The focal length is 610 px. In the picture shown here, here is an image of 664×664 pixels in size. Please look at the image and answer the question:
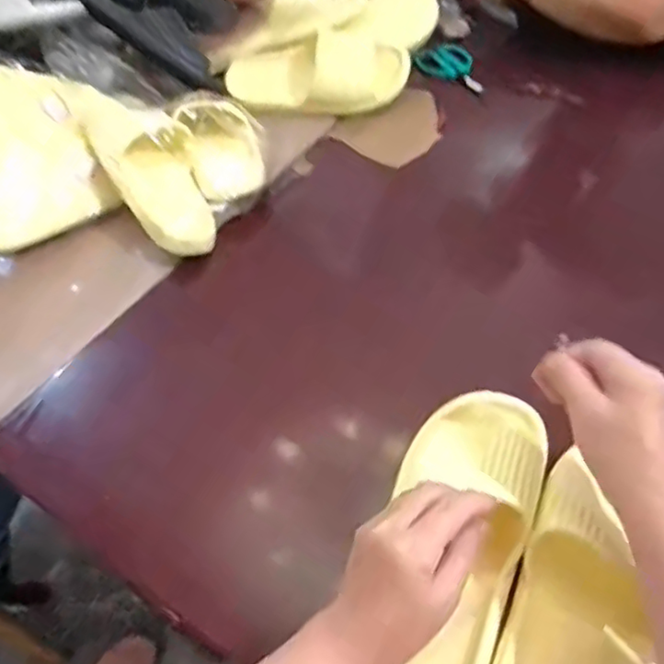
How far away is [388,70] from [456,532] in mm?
696

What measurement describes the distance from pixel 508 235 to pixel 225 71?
527 millimetres

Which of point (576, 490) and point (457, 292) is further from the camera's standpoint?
point (457, 292)

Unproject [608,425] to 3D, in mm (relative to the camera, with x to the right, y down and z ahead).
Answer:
(172, 58, 376)

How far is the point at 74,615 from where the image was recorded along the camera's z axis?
119.8cm

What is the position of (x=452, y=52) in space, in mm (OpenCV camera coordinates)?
(190, -439, 953)

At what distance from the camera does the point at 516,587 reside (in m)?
0.436

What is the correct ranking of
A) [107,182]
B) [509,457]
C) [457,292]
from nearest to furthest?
[509,457], [107,182], [457,292]

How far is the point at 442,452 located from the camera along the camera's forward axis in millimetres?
479

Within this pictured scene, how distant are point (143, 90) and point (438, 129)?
0.439 metres

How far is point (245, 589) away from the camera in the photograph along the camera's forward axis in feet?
4.122

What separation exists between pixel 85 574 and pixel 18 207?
846 millimetres

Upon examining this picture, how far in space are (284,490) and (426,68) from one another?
949 millimetres

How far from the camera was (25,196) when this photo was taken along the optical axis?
699mm

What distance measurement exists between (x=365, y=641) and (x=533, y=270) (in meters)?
0.758

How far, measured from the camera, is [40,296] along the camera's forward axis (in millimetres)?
729

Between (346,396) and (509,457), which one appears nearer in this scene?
(509,457)

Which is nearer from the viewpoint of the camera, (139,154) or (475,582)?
(475,582)

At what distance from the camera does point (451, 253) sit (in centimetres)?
115.0

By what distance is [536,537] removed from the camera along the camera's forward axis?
0.437m

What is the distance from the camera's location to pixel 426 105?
2.839ft

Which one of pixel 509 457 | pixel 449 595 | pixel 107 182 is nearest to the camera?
pixel 449 595

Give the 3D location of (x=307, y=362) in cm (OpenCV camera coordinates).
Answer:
(-5.2, 6.6, 130.0)
